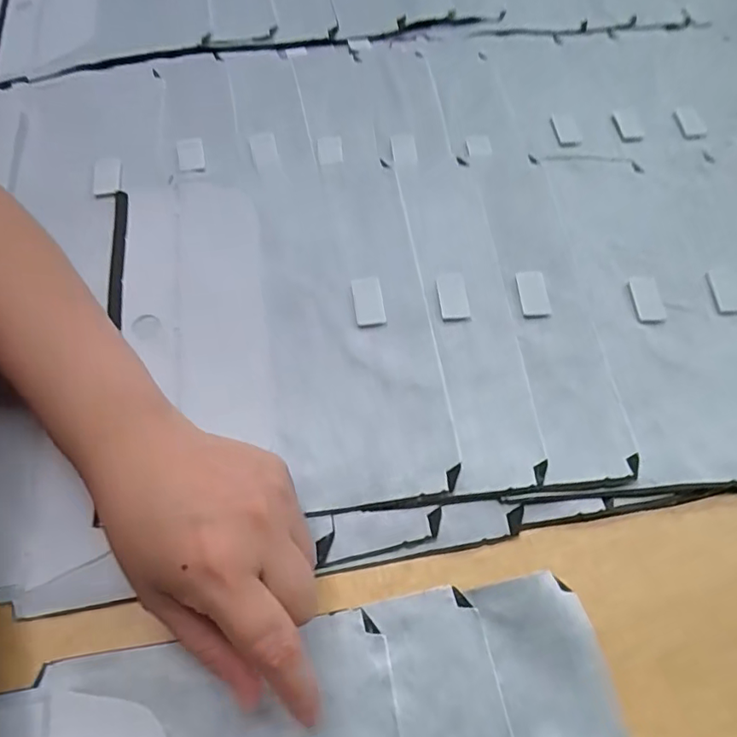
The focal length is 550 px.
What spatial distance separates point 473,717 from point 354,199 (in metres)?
0.320

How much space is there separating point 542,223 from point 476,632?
0.271 m

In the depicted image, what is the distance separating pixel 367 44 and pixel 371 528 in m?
0.459

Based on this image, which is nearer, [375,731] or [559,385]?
[375,731]

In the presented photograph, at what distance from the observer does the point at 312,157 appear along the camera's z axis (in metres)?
0.424

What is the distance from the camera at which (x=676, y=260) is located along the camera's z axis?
1.270ft

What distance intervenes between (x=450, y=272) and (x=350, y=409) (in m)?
0.119

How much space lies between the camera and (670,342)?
0.356m

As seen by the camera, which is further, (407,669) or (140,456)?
(407,669)

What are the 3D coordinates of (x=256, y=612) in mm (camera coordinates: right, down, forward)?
(-44, 95, 212)

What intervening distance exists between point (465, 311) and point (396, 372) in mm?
64

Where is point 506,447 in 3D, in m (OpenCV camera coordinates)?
(0.079, 0.045, 0.312)

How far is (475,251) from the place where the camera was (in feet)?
1.224

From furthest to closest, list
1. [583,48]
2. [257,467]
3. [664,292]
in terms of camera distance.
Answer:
[583,48], [664,292], [257,467]

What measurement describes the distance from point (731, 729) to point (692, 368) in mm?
197

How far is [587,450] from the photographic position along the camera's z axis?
1.023 ft

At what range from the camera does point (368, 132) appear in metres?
0.447

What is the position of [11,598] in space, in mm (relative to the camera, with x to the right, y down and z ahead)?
(-178, 115, 273)

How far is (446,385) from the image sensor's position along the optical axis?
0.330m

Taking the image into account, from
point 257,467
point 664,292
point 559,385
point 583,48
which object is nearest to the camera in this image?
point 257,467

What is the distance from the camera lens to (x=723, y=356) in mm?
354

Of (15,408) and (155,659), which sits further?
(15,408)

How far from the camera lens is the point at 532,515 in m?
0.300
